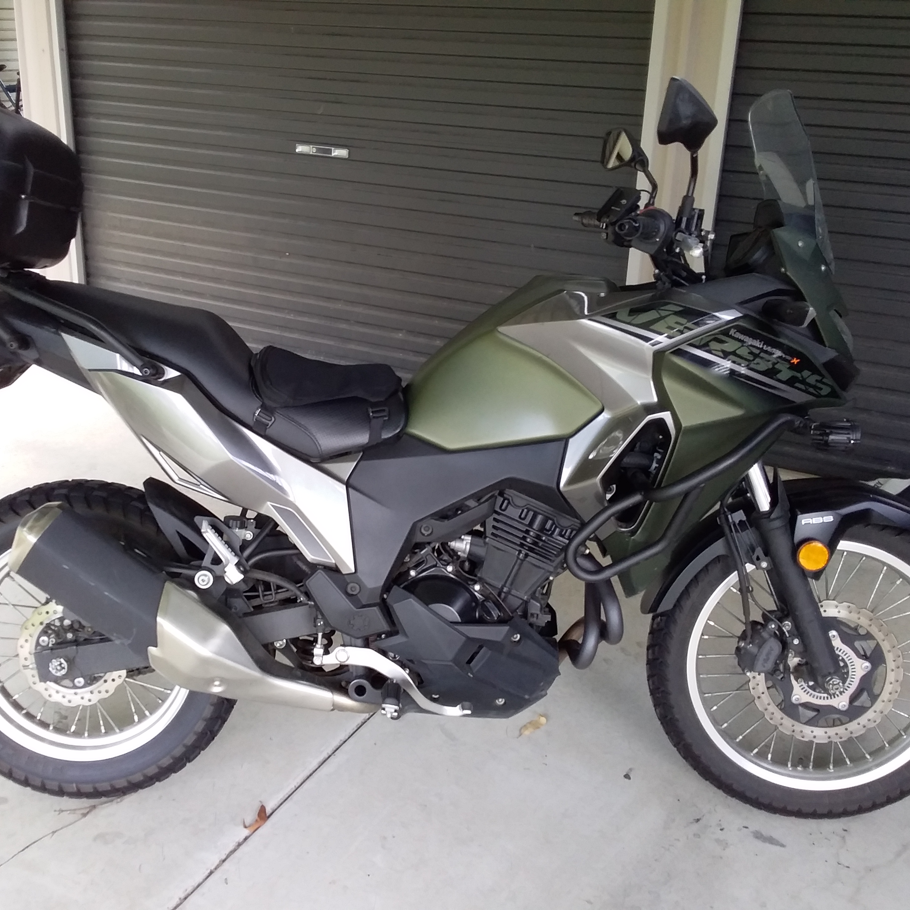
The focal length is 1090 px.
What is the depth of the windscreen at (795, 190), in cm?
202.5
